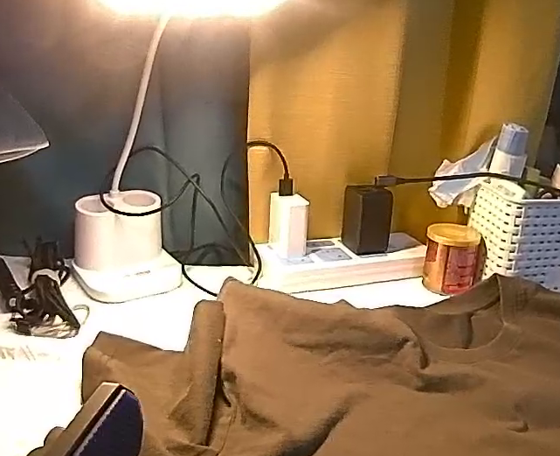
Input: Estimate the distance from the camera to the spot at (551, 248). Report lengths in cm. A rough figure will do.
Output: 50 centimetres
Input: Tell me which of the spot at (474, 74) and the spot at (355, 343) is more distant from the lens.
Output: The spot at (474, 74)
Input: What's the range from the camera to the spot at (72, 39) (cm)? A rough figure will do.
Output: 46 centimetres
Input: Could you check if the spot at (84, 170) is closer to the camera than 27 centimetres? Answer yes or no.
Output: No
